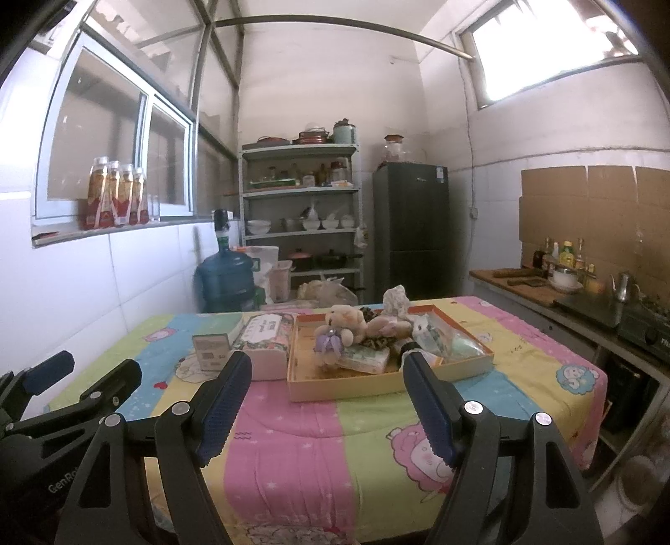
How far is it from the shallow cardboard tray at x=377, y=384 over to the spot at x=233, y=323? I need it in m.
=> 0.245m.
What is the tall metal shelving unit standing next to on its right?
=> The shelving unit is next to a dark refrigerator.
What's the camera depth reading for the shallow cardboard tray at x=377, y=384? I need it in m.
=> 0.307m.
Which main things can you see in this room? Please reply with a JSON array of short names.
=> ["table", "patterned tablecloth", "shallow box", "stuffed toys", "blue water jug", "metal shelving unit", "bowls", "dark refrigerator", "bottles", "windows", "kitchen counter", "gripper fingers"]
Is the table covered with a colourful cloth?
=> Yes, the table is covered with a colourful cloth with cartoon pictures on it.
